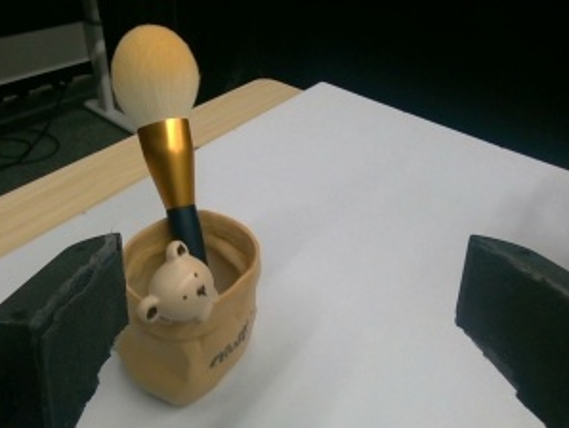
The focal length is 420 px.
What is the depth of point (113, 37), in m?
2.13
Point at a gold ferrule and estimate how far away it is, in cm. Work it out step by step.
Pixel: (165, 136)
Endpoints: (161, 120), (178, 206)
Apparent size = sqrt((178 - 161)**2 + (206 - 120)**2) = 88 px
Physical size ~ 4.6 cm
Distance from the camera = focal length * physical size / apparent size = 420 * 4.6 / 88 = 22.0 cm
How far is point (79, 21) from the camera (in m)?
1.58
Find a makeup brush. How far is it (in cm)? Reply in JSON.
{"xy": [155, 73], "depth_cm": 20.7}
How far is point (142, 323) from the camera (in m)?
0.20
